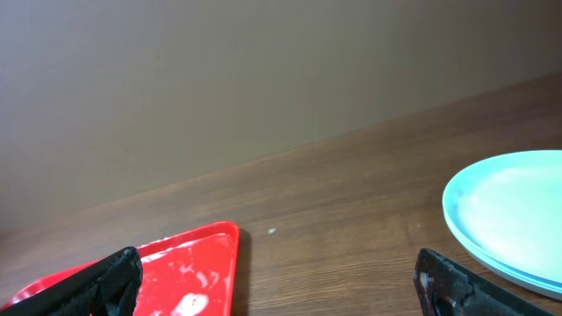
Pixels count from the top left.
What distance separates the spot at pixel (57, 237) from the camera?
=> 65.4 cm
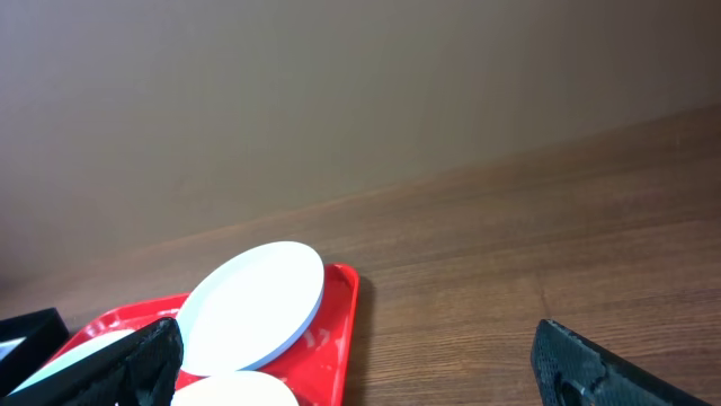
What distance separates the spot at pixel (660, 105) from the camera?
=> 54.0 cm
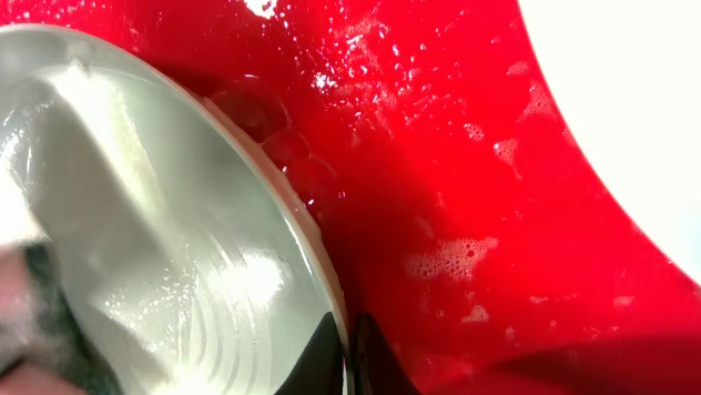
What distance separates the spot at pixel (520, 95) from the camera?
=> 7.4 cm
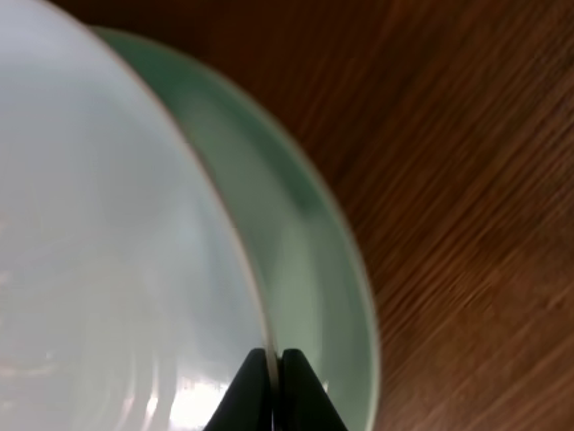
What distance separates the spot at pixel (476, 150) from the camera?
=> 11.4 cm
